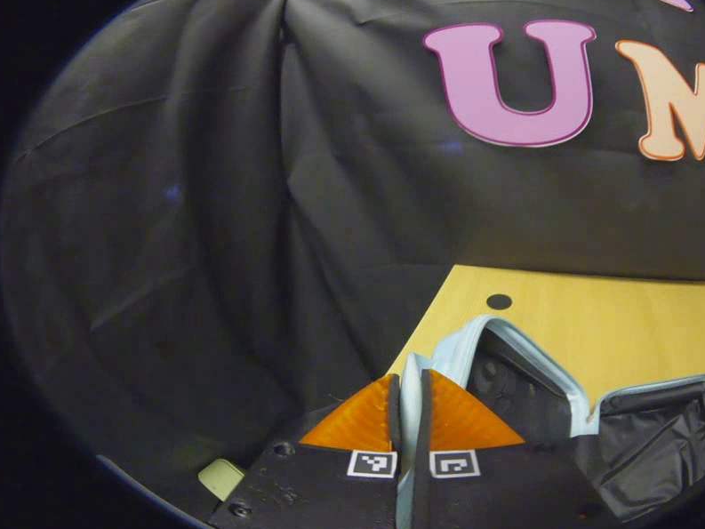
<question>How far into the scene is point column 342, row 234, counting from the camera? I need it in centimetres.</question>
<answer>76</answer>
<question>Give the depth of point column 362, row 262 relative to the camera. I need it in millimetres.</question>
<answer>795</answer>
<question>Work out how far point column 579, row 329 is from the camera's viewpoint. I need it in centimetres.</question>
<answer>38</answer>
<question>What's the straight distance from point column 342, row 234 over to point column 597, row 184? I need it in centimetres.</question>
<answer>63</answer>
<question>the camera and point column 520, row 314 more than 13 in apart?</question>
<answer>Yes</answer>
